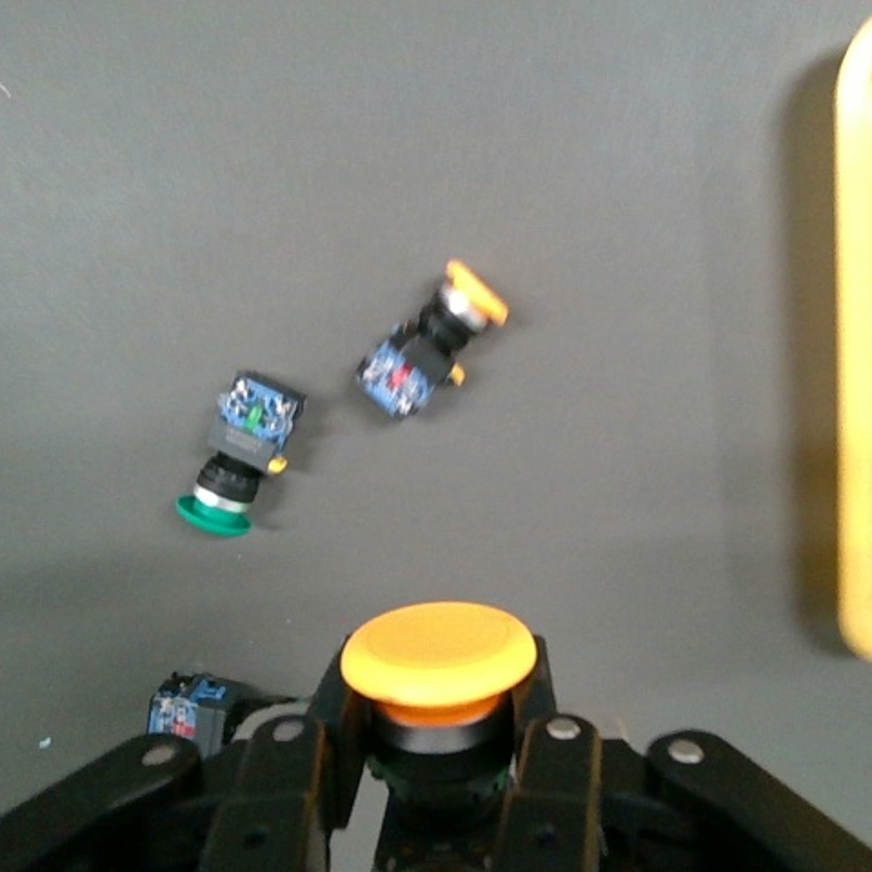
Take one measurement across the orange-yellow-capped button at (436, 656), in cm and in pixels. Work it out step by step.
Real span ≈ 3.9 cm
Edges: (340, 656), (536, 656)
Apparent span = 536 − 340 = 196 px
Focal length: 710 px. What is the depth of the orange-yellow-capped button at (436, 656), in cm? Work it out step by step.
Depth = focal length × real span ÷ apparent span = 710 × 3.9 ÷ 196 = 14.1 cm
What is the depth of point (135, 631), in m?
0.377
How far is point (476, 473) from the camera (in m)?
0.375
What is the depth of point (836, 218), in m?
0.359
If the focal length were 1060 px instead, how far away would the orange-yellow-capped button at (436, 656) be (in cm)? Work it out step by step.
Depth = focal length × real span ÷ apparent span = 1060 × 3.9 ÷ 196 = 21.1 cm
